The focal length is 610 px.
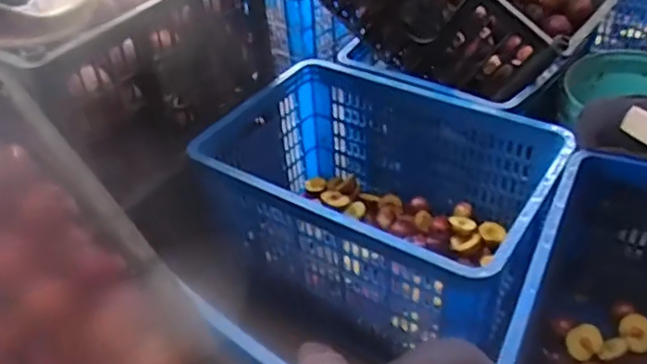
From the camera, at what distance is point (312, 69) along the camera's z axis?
121.0cm

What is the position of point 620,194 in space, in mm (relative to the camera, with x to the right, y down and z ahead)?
(469, 19, 972)

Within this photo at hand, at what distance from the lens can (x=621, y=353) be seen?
3.257 feet

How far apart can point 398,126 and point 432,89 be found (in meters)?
0.118

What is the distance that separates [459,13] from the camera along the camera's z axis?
108.2cm

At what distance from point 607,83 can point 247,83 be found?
0.805m

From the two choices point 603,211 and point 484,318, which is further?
point 603,211

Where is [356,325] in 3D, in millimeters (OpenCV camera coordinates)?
(55, 240, 1017)

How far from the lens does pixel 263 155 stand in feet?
3.915

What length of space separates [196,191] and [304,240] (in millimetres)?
216

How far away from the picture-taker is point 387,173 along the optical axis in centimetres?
128.5

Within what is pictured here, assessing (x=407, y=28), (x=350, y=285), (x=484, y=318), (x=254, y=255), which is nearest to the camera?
(x=484, y=318)

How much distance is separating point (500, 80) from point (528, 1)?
0.207m

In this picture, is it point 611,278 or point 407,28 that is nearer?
point 611,278

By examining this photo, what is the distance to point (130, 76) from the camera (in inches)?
34.42

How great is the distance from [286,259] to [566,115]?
0.591m

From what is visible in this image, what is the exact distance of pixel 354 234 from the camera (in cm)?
87.7

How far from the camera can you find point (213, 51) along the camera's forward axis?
3.324ft

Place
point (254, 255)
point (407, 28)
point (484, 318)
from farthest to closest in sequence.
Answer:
1. point (407, 28)
2. point (254, 255)
3. point (484, 318)

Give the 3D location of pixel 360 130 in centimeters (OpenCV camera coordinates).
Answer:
(7.6, -10.7, 126.2)

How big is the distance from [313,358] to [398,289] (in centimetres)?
23.1

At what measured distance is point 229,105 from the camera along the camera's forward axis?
1080 mm

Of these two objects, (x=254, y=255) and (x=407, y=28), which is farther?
(x=407, y=28)
